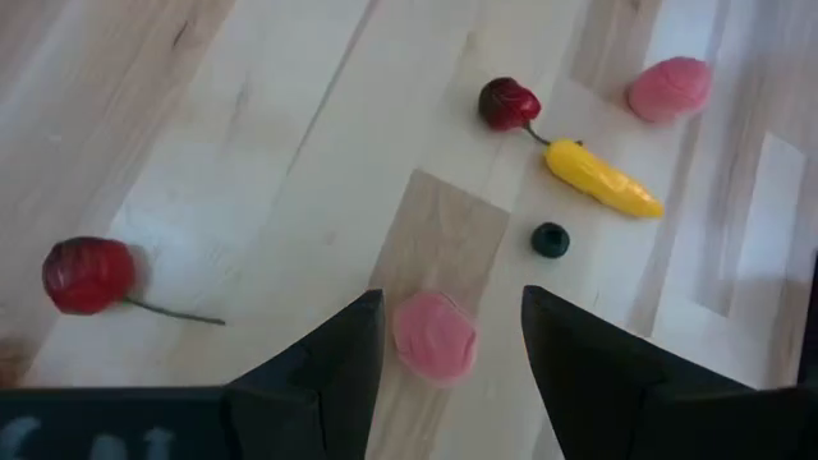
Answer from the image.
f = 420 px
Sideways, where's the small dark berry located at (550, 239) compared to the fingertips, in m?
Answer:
0.048 m to the right
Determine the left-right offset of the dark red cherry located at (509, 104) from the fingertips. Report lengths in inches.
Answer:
1.1 in to the right
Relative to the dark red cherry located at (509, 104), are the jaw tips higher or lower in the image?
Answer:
lower
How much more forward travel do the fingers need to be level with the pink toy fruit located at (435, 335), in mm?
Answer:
~31 mm
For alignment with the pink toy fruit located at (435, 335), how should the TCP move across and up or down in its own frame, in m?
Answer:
0.002 m to the left and 0.030 m down
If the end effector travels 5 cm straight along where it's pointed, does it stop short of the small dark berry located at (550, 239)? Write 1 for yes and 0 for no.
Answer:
1
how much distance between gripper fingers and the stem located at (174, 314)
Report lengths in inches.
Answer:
~3.7 in
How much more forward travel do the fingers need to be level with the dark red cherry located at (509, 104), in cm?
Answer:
~7.8 cm
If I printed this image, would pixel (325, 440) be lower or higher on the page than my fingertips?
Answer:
lower
